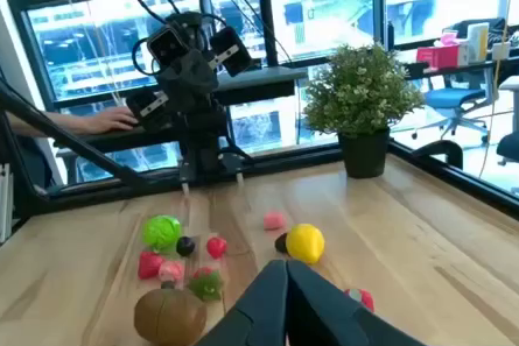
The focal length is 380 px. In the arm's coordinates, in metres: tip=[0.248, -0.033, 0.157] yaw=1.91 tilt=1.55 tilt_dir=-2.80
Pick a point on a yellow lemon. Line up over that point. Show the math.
Yellow lemon: pixel (306, 240)
Where the gripper would land: below the picture
Offset right in the picture ~ 0.032 m
Offset up in the picture ~ 0.285 m
Picture right, in the arm's axes = (cos(yaw), sin(yaw)) = (cos(1.91), sin(1.91)) = (-0.333, 0.943)
Picture up, in the arm's axes = (-sin(yaw), cos(yaw)) = (-0.943, -0.333)
Move = offset right * picture right + offset up * picture up = 0.032 * (-0.333, 0.943) + 0.285 * (-0.943, -0.333) = (-0.279, -0.065) m
New position = tip + move = (0.248, -0.033) + (-0.279, -0.065) = (-0.031, -0.098) m
Length of the move = sqrt((-0.279)**2 + (-0.065)**2) = 0.286 m
Lined up to begin with (within 0.02 m)? 0.286 >= 0.02, so no
